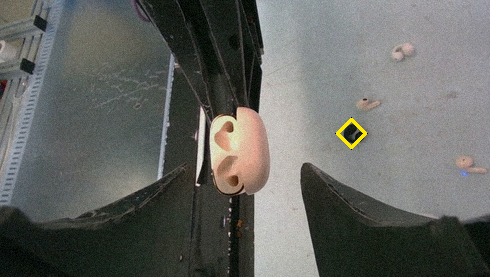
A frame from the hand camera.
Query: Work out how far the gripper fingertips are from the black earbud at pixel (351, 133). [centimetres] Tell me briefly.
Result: roughly 23.4cm
